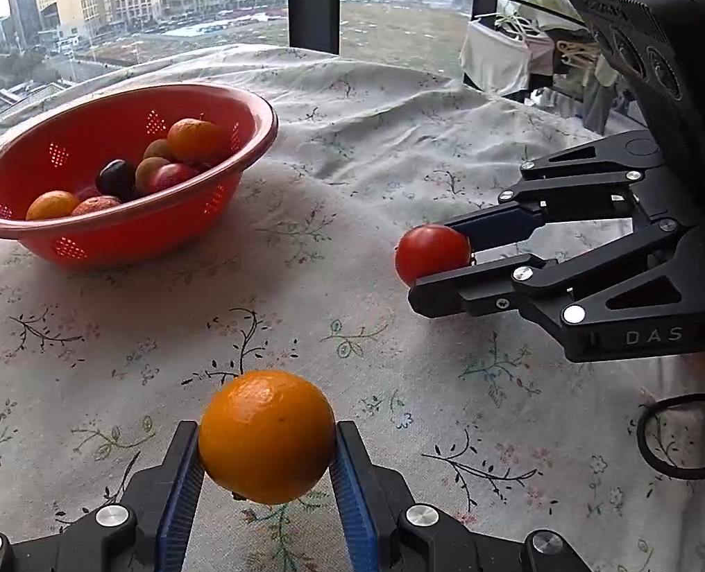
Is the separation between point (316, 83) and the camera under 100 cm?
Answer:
yes
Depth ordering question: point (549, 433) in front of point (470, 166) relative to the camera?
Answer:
yes
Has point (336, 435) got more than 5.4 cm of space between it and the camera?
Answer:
yes
